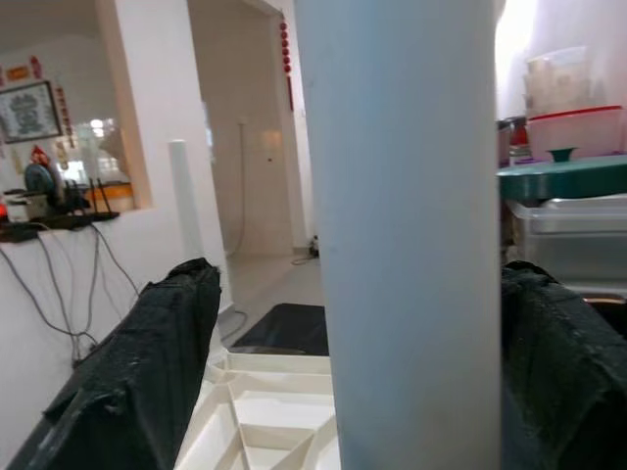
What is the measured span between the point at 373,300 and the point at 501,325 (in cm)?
3.1

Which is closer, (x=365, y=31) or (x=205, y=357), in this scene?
(x=365, y=31)

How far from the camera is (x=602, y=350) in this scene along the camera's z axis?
64 mm

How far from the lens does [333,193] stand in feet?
0.241

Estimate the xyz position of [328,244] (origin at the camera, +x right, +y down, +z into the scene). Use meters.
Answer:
(0.002, 0.003, 0.077)

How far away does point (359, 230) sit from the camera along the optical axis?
0.228ft

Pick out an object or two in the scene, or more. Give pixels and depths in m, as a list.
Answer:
- leg (397,244): 0.067 m

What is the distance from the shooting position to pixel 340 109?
0.225 ft

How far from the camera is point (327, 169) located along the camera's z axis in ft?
0.245

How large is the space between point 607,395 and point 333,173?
0.056 m

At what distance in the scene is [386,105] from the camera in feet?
0.212

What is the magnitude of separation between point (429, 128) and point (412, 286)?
0.088 ft

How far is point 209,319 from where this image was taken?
0.310 feet

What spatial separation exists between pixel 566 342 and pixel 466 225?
2.6 cm

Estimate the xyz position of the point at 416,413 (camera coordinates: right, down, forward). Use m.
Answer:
(0.019, 0.034, 0.073)

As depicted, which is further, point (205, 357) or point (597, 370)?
point (205, 357)

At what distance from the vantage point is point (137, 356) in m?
0.063
